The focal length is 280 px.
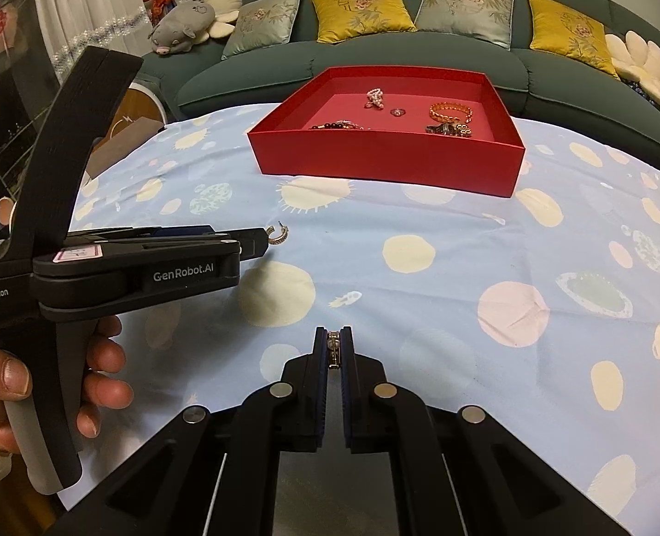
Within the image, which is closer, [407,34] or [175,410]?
[175,410]

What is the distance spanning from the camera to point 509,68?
0.558 metres

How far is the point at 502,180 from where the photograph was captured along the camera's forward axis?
7.36 inches

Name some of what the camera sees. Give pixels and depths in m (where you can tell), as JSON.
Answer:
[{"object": "small gold earring", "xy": [333, 346]}, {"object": "brown box", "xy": [120, 142], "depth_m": 0.475}]

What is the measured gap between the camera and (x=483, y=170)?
0.617ft

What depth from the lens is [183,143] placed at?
0.395 meters

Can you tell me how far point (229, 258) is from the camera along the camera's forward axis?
0.111m

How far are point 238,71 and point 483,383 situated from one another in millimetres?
1210

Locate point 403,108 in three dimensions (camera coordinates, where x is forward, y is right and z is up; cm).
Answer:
(33.0, 9.8, 21.5)

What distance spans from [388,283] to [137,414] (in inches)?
7.48

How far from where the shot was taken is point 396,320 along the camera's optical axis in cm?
15.5

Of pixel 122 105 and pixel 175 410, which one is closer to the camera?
pixel 175 410

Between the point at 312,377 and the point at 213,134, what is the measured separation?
0.428 m

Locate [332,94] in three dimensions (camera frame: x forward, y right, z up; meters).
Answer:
(0.388, 0.004, 0.274)

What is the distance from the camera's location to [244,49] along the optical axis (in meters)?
1.043

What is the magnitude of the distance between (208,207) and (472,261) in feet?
0.783

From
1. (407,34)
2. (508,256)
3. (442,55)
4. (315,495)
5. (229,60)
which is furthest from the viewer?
(229,60)

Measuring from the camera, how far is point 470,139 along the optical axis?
0.172 meters
